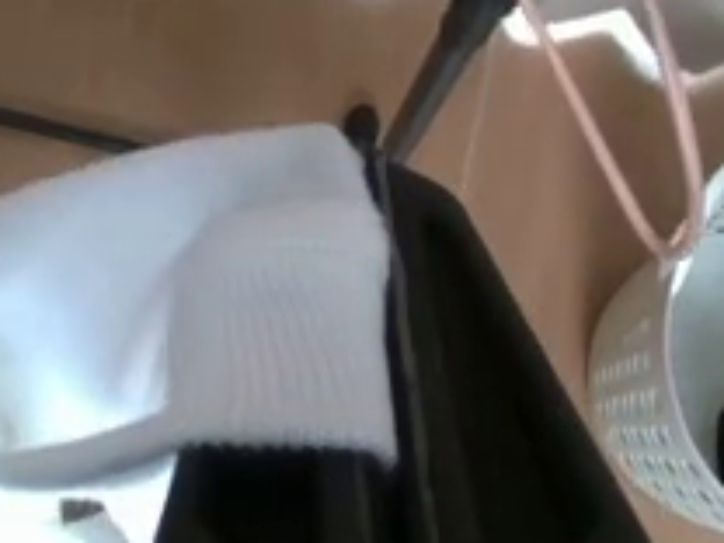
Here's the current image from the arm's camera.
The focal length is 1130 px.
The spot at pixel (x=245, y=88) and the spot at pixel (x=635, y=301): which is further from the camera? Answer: The spot at pixel (x=245, y=88)
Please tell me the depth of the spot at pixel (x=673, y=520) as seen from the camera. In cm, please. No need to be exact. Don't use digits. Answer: One hundred thirty-five centimetres
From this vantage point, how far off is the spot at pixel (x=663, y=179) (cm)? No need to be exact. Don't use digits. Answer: One hundred forty-one centimetres
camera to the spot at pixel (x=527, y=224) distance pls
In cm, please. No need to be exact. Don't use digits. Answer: One hundred thirty-eight centimetres
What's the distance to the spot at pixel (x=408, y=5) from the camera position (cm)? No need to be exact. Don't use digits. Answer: One hundred forty-one centimetres
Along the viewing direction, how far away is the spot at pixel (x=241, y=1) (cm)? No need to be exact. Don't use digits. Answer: One hundred thirty-eight centimetres
